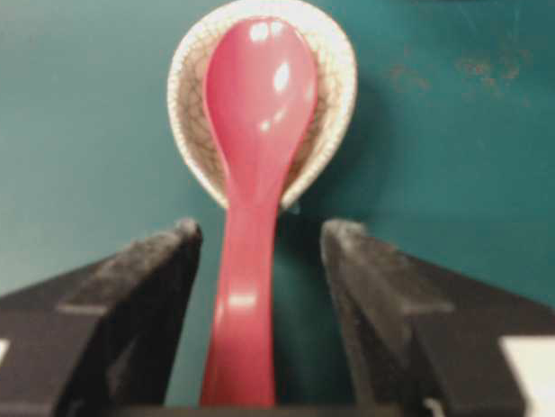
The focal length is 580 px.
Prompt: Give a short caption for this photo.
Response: Pink spoon over a small crackle-patterned dish

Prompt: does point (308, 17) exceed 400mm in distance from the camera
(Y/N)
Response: N

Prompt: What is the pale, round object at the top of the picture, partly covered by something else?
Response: A small dish with a crackle pattern

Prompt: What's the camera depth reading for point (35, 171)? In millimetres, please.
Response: 214mm

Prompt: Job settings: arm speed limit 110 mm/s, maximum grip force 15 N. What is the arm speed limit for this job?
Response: 110 mm/s

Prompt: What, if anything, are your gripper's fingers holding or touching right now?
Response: Nothing that can be seen; the fingers are open

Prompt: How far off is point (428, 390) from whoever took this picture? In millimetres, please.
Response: 90mm

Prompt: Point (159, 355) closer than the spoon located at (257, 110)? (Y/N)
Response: Y

